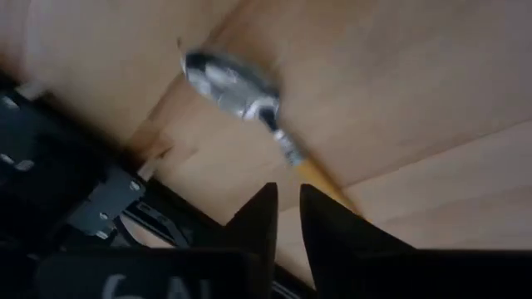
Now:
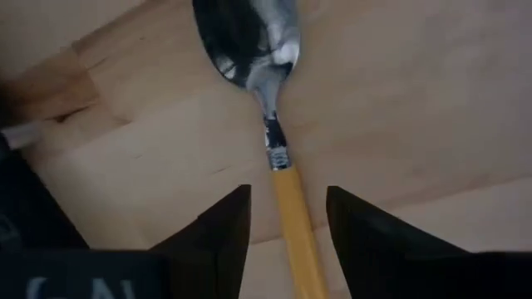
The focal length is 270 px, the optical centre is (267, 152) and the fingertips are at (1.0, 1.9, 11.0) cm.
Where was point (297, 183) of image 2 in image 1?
[313, 168]
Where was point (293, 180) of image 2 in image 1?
[309, 166]
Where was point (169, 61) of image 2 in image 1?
[203, 113]
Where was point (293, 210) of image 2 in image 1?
[318, 185]
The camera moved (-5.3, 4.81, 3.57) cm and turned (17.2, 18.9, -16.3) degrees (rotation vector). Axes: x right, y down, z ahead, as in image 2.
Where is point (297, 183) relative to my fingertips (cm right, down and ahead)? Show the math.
In image 1: (313, 168)
Lens distortion: small
With the camera's turn undone = (313, 168) rotated by (-17.2, -18.9, 16.3) degrees = (205, 253)
Disparity in x = 205 - 297 = -92 px
Pixels from centre = 205 - 267 = -62 px
Depth = (focal length * move right - pixels from centre * move ahead) / disparity = (270 * (-5.3) - (-62) * 3.57) / (-92) = (-1431 - (-221.34)) / (-92) = -1209.66 / (-92) = 13.1 cm
Right of the camera = (x - centre x) * depth / focal length = (297 - 267) * 13.1 / 270 = 1.5 cm
Down from the camera = (y - centre y) * depth / focal length = (183 - 152) * 13.1 / 270 = 1.5 cm
Offset = (right, down, depth) - fingertips = (1.5, 1.5, 13.1) - (1.0, 1.9, 11.0) = (0.5, -0.4, 2.1) cm
Is that point where the fingertips would close? no
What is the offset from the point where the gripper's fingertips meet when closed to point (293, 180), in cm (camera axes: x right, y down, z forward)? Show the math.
In image 1: (309, 166)
Lens distortion: small
With the camera's turn undone = (309, 166) rotated by (-17.2, -18.9, 16.3) degrees = (201, 250)
Disparity in x = 201 - 293 = -92 px
Pixels from centre = 201 - 267 = -66 px
Depth = (focal length * move right - pixels from centre * move ahead) / disparity = (270 * (-5.3) - (-66) * 3.57) / (-92) = (-1431 - (-235.62)) / (-92) = -1195.38 / (-92) = 13.0 cm
Right of the camera = (x - centre x) * depth / focal length = (293 - 267) * 13.0 / 270 = 1.3 cm
Down from the camera = (y - centre y) * depth / focal length = (180 - 152) * 13.0 / 270 = 1.3 cm
Offset = (right, down, depth) - fingertips = (1.3, 1.3, 13.0) - (1.0, 1.9, 11.0) = (0.3, -0.6, 2.0) cm
Is that point where the fingertips would close? no
